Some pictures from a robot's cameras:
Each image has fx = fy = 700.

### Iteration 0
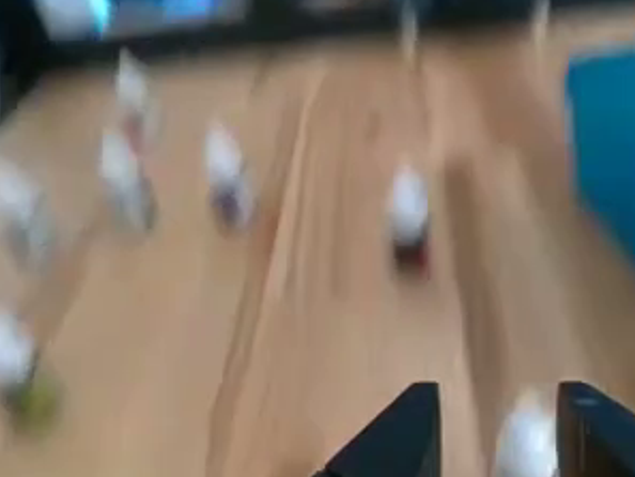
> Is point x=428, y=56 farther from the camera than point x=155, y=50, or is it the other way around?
point x=155, y=50
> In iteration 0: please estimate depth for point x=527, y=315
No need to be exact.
11 inches

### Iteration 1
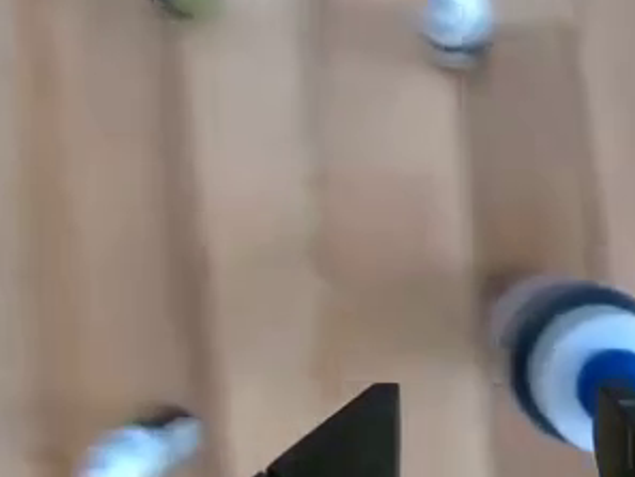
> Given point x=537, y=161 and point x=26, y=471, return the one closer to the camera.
point x=537, y=161
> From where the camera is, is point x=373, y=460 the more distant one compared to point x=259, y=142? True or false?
false
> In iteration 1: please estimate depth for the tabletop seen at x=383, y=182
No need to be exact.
9 inches

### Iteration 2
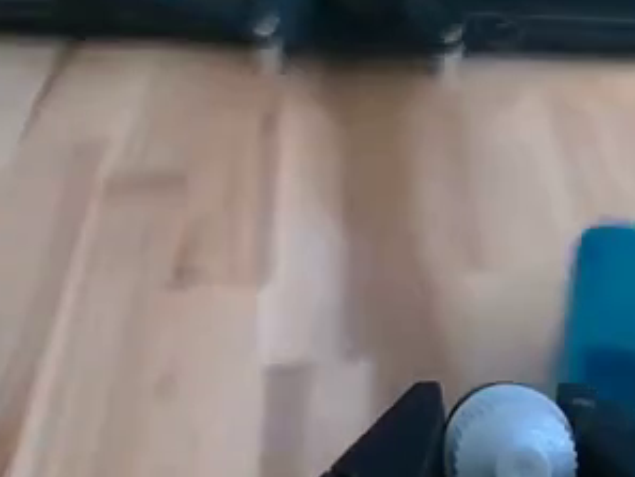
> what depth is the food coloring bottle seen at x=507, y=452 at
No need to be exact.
3 inches

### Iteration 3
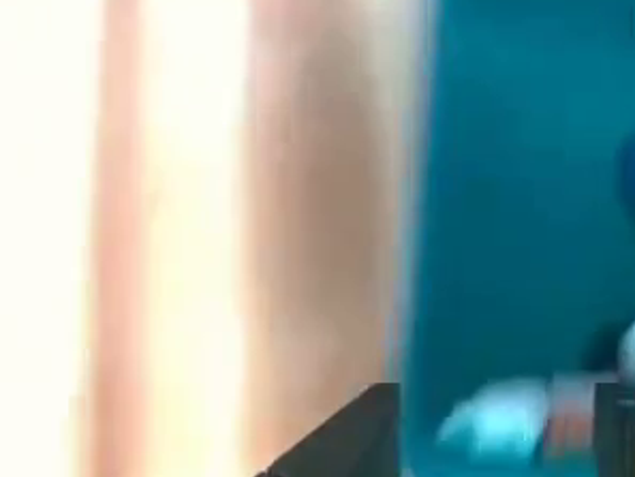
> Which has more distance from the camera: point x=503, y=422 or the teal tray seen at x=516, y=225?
the teal tray seen at x=516, y=225

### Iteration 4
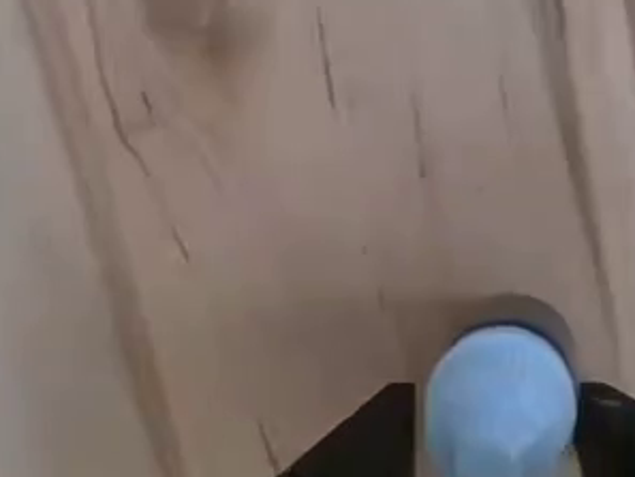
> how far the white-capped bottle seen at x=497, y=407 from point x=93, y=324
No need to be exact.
3 inches

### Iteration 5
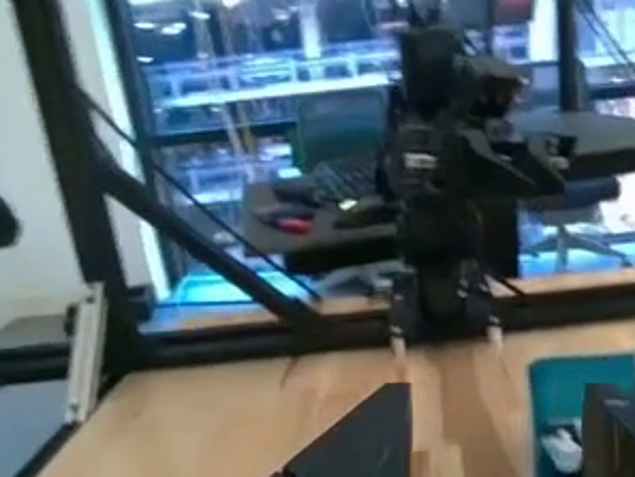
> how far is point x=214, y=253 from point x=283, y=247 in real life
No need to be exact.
10 inches
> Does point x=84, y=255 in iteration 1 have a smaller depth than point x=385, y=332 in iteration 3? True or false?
false
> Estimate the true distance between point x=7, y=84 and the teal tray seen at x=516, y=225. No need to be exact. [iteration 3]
6 inches
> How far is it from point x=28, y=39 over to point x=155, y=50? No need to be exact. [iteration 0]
4 inches
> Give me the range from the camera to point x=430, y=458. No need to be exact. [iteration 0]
3 inches
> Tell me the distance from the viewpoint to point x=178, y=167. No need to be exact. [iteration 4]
5 inches
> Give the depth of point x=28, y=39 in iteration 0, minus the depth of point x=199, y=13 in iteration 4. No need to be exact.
19 inches
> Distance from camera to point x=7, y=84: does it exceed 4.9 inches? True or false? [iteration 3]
true
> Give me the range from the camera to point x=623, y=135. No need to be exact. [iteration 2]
14 inches
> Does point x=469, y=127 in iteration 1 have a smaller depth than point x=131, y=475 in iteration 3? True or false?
false
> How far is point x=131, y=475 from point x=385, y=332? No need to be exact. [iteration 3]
3 inches
